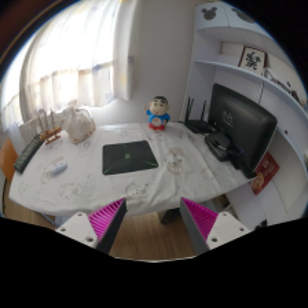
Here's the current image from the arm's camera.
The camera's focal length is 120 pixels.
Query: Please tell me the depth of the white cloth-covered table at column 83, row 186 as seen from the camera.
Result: 0.409 m.
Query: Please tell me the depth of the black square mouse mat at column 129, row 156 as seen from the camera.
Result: 0.575 m.
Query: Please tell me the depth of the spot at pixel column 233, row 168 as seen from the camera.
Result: 0.594 m.
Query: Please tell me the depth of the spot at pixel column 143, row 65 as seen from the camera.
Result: 0.735 m.
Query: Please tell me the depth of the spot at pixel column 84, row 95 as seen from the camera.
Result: 0.706 m.
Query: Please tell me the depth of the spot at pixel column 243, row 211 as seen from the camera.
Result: 0.552 m.
